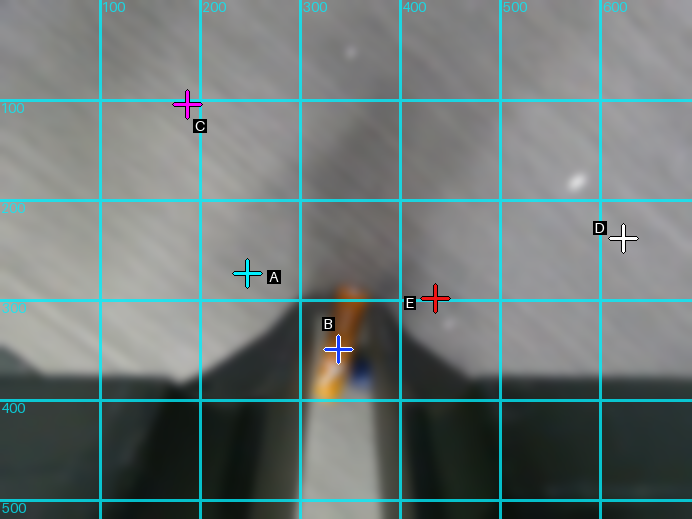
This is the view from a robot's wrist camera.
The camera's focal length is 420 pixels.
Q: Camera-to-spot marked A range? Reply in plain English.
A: The distance from the camera to the spot marked A is 5.9 inches.
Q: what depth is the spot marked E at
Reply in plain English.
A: The estimated depth of the spot marked E from the camera is 5.8 inches.
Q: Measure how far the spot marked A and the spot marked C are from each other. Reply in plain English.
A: Measured in 3D, the distance from the spot marked A to the spot marked C is 2.3 inches.
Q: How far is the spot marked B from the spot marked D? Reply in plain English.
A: From the spot marked B to the spot marked D it is 4.0 inches.
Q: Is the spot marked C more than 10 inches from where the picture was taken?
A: No.
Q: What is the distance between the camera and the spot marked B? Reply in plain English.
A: Measured from the camera, the spot marked B is 5.8 inches away.
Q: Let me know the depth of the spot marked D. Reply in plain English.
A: Along the camera's viewing axis, the spot marked D is 5.3 inches out.
